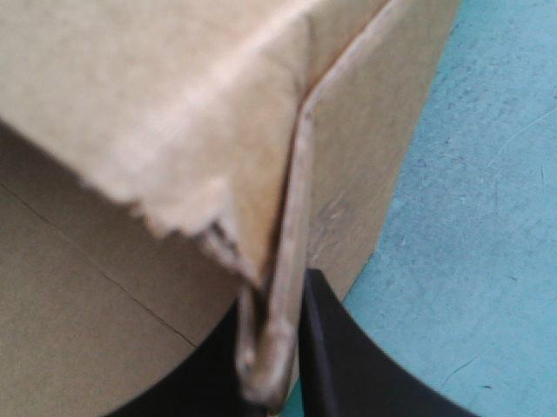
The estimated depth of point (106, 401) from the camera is 8.5 inches.
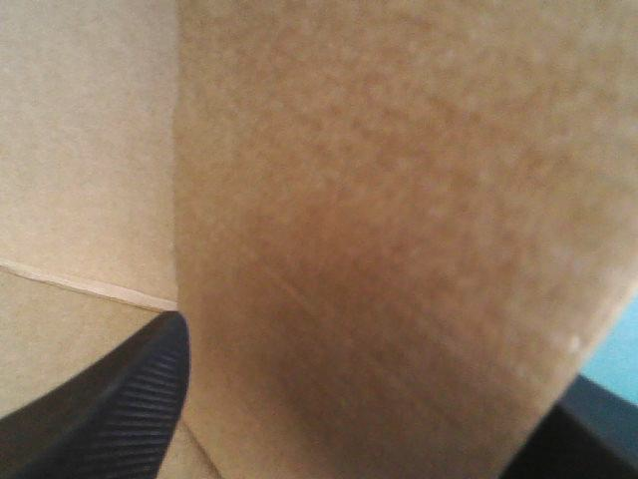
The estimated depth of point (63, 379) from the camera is 9.0 inches.
